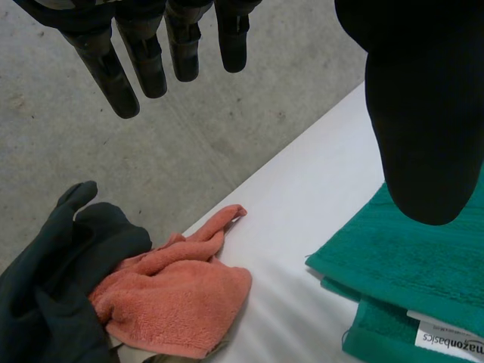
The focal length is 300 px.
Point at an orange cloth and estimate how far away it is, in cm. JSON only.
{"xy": [174, 295], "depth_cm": 28.3}
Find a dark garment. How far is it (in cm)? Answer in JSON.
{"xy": [53, 280], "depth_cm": 29.5}
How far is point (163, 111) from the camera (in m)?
0.663
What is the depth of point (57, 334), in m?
0.241
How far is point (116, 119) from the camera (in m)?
0.627
